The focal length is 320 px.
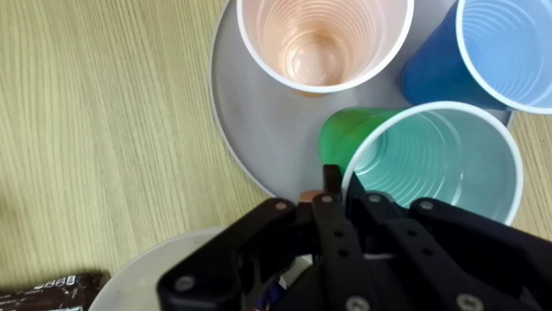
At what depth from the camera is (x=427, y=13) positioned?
0.287 metres

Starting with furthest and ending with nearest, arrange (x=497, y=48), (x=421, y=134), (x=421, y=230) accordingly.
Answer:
(x=497, y=48)
(x=421, y=134)
(x=421, y=230)

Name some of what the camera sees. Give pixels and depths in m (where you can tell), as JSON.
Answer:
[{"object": "orange cup", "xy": [319, 55], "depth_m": 0.289}, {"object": "green cup", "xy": [353, 129]}, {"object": "blue cup", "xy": [435, 69], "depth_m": 0.208}]

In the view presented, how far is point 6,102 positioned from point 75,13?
106mm

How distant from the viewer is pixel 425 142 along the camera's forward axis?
204 millimetres

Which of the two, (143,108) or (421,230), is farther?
(143,108)

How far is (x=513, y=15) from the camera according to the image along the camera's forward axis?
0.704ft

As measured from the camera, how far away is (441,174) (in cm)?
19.4

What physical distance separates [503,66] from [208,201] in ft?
0.871

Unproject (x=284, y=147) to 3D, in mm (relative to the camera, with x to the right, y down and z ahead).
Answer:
(6, -8, 290)

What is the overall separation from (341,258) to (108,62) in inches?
11.60

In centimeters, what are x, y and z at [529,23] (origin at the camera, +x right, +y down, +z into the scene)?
(16.7, -8.8, 21.0)

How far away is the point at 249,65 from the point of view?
0.948 feet

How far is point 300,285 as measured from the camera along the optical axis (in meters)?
0.087

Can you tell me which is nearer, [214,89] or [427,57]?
[427,57]

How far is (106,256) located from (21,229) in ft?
0.278

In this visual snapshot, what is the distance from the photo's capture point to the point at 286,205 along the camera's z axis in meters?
0.121

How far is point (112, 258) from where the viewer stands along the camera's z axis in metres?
0.296
